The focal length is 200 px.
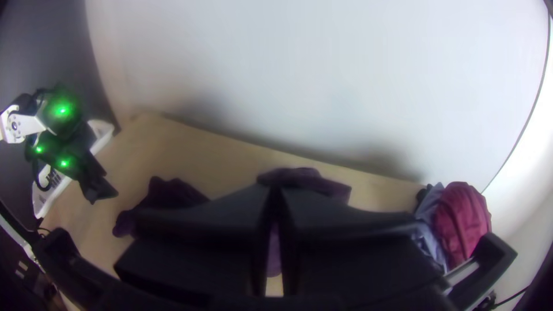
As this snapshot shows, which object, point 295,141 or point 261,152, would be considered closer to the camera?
point 261,152

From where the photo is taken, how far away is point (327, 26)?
41.9 cm

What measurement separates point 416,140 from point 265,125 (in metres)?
0.502

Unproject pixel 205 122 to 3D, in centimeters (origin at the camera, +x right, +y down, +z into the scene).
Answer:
(-29.9, -4.0, 78.8)

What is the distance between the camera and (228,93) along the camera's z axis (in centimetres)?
65.1

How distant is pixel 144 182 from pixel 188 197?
18.0cm

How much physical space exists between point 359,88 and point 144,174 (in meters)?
0.643

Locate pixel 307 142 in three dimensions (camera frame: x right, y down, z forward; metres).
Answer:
(0.103, 0.035, 0.660)

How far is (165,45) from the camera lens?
0.619 metres

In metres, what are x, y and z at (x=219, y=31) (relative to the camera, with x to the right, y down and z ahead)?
(-0.171, -0.299, 0.520)

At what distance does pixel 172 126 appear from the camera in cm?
64.6

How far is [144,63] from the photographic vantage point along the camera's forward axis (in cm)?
71.8

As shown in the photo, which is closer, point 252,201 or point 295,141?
point 252,201

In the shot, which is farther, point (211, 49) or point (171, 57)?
point (171, 57)

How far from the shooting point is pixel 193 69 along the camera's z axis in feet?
2.110

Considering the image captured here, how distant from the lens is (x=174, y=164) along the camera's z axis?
50.5 centimetres

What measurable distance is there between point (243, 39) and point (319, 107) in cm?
29.6

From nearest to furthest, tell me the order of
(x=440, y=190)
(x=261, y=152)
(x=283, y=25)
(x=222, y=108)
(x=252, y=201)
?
(x=252, y=201) < (x=440, y=190) < (x=283, y=25) < (x=261, y=152) < (x=222, y=108)

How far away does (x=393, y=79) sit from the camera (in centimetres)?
43.4

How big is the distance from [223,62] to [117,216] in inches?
21.47

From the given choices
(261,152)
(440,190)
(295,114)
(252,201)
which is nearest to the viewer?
(252,201)

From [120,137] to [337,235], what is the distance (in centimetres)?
83.3

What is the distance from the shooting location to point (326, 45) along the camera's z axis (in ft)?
1.474
